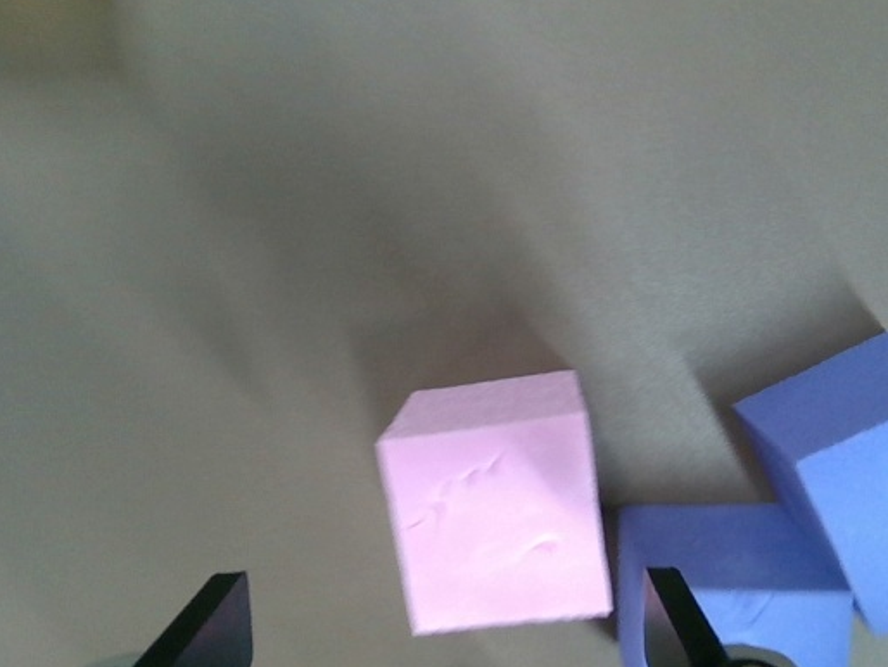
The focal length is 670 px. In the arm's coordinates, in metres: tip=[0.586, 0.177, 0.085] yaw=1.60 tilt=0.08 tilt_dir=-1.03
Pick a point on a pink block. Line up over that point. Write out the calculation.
Pink block: pixel (484, 463)
Spot straight below the gripper: (460, 529)
Offset right in the picture ≈ 0.007 m
Offset up in the picture ≈ 0.020 m
Picture right, in the arm's axes = (cos(yaw), sin(yaw)) = (cos(1.60), sin(1.60)) = (-0.029, 1.000)
Picture up, in the arm's axes = (-sin(yaw), cos(yaw)) = (-1.000, -0.029)
Move = offset right * picture right + offset up * picture up = 0.007 * (-0.029, 1.000) + 0.020 * (-1.000, -0.029) = (-0.020, 0.006) m
New position = tip + move = (0.586, 0.177) + (-0.020, 0.006) = (0.566, 0.183) m
Length of the move = sqrt((-0.020)^2 + 0.006^2) = 0.021 m
Lined up to begin with (within 0.02 m)? 0.021 >= 0.02, so no
